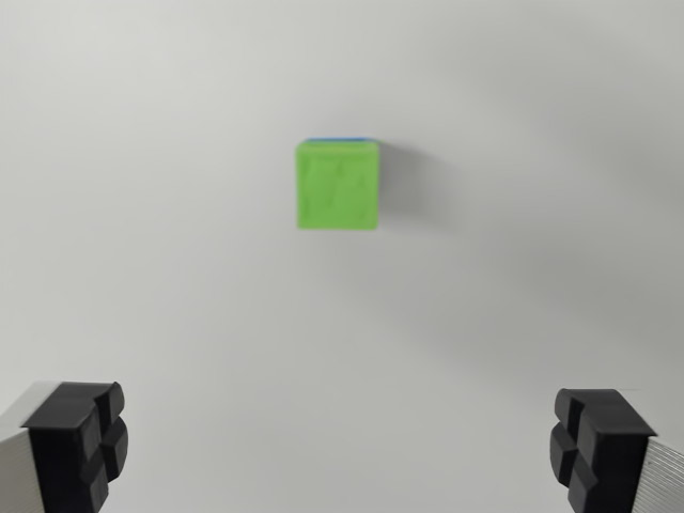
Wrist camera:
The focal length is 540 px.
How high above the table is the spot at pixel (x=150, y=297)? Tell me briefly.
Its height is 0.0 centimeters.
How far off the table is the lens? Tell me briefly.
It's 45.8 centimeters up.
